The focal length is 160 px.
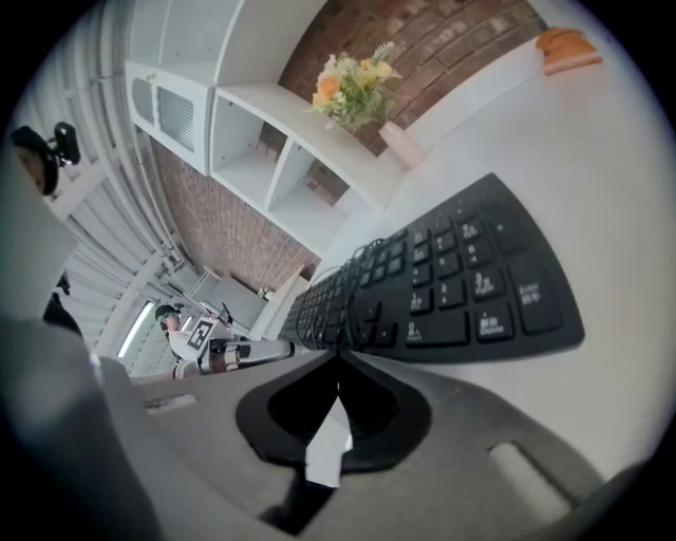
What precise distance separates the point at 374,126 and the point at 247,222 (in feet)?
3.394

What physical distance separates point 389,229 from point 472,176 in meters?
0.158

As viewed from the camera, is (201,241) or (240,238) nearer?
(240,238)

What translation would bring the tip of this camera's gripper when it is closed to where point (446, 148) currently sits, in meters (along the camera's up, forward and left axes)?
(0.327, 0.155, -0.243)

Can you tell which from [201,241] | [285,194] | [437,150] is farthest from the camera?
[201,241]

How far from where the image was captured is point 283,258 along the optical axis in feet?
4.196

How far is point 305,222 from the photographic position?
539mm

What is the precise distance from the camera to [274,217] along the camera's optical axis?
47.6 centimetres

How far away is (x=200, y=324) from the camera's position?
0.734 ft

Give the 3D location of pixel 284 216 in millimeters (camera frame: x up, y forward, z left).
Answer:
(186, 499, 183)

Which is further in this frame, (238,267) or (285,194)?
(238,267)

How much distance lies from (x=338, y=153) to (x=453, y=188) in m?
0.249

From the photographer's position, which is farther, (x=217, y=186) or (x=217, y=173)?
(x=217, y=186)

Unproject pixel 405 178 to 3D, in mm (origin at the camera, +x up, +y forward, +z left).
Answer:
(238, 353, -165)

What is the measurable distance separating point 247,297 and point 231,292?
0.248 metres

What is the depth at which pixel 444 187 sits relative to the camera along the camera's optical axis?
208 millimetres

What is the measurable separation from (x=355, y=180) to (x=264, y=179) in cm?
38.6

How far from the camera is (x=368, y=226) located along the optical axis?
1.219ft

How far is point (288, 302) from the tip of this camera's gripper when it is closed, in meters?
0.991

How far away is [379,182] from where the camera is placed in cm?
36.0

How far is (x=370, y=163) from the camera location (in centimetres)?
37.6

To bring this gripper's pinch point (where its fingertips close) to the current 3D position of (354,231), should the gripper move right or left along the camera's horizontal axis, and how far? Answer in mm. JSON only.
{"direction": "right", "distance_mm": 48}

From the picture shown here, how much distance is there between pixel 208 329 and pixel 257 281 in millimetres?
1948

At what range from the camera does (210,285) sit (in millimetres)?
2525

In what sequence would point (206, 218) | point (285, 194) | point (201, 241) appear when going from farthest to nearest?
point (201, 241) → point (206, 218) → point (285, 194)

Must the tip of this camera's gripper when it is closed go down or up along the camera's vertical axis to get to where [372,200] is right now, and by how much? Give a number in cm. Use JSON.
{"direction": "up", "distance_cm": 20.5}

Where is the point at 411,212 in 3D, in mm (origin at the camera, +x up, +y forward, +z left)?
(99, 245, -120)
